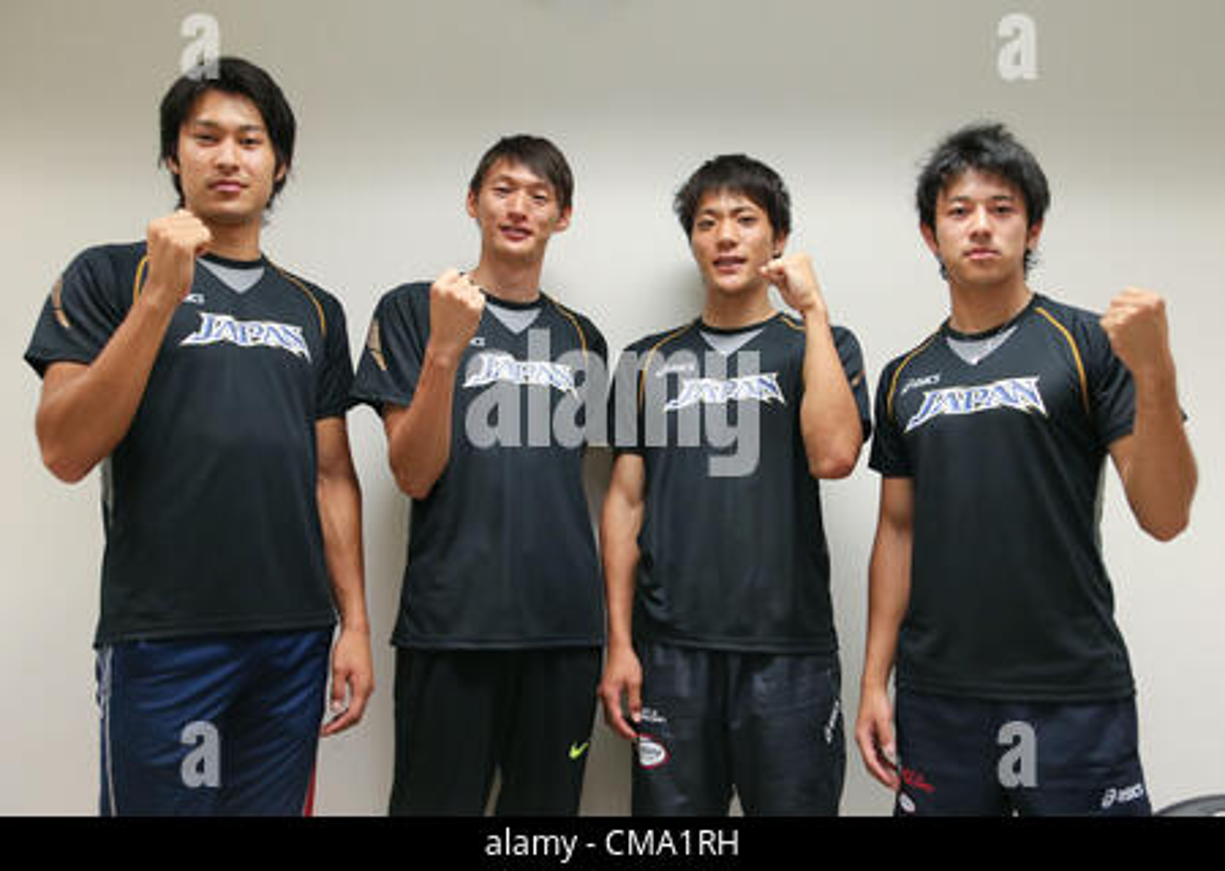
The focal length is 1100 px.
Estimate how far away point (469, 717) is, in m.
1.921
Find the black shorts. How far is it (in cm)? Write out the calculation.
Position in the image: (1019, 758)
Edge pixels: (899, 752), (1139, 763)
Span in the image = √((1139 − 899)² + (763 − 752)²) = 240 px
Physical span ≈ 37.7 cm
Depth = focal length × physical span ÷ span in the image = 1100 × 37.7 ÷ 240 = 172.8 cm
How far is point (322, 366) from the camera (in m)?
1.956
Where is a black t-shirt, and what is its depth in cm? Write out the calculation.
Position in the image: (1008, 507)
Edge pixels: (1011, 698), (1035, 295)
Span in the image = √((1035 − 1011)² + (698 − 295)²) = 404 px
Physical span ≈ 65.8 cm
Depth = focal length × physical span ÷ span in the image = 1100 × 65.8 ÷ 404 = 179.2 cm
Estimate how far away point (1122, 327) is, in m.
1.609
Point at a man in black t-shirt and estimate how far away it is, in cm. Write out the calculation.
Position in the image: (210, 477)
Edge pixels: (194, 80), (227, 809)
Span in the image = √((227 − 194)² + (809 − 80)²) = 730 px
Physical span ≈ 117.7 cm
Depth = focal length × physical span ÷ span in the image = 1100 × 117.7 ÷ 730 = 177.4 cm
